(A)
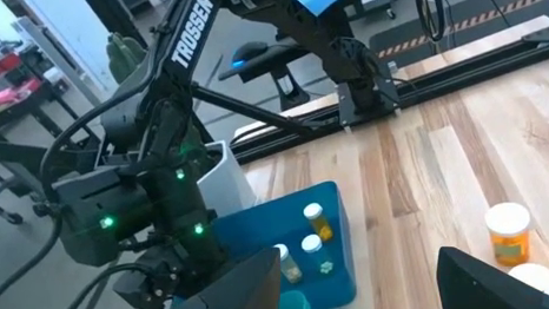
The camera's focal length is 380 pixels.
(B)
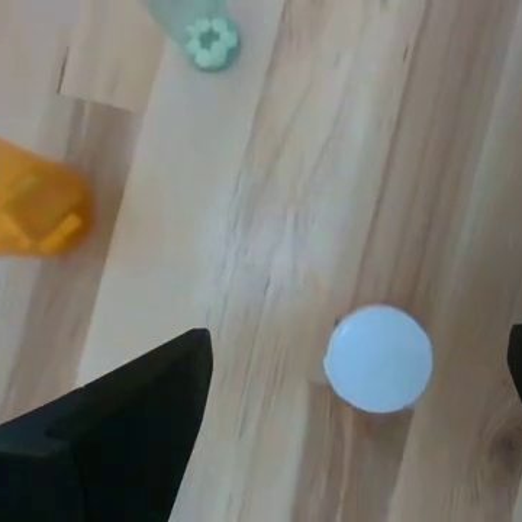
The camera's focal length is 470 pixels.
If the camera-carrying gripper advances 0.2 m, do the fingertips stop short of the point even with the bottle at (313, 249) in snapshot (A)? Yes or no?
Yes.

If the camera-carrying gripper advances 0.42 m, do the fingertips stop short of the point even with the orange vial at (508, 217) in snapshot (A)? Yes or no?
No.

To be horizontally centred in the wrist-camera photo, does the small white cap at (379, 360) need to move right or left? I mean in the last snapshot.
Left.

